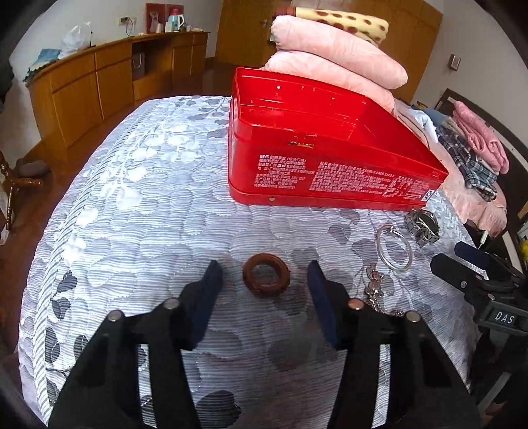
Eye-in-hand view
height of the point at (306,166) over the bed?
4.4cm
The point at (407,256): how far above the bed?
0.0cm
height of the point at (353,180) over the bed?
3.6cm
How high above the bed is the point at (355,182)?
3.5cm
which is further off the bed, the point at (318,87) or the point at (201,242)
the point at (318,87)
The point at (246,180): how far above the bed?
2.5cm
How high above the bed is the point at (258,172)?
3.5cm
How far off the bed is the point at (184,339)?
4.4cm
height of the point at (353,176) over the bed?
4.1cm
